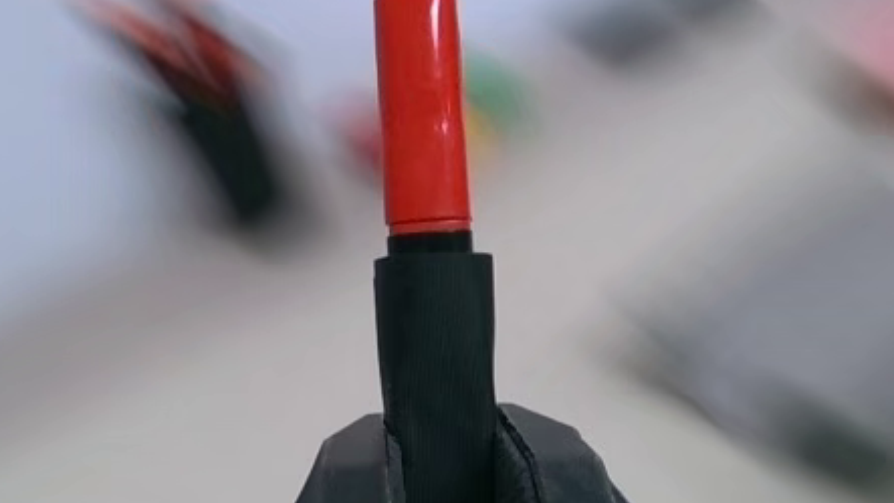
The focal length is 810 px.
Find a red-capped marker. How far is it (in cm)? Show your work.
Location: (424, 102)
Opposite edges: (377, 88), (462, 83)
Size in the image = sqrt((462 - 377)^2 + (88 - 83)^2) = 85 px
Actual size ≈ 1.0 cm
Depth = focal length * actual size / size in the image = 810 * 1.0 / 85 = 9.5 cm
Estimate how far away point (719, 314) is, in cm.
32.8
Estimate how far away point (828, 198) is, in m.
0.360
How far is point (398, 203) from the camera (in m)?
0.094
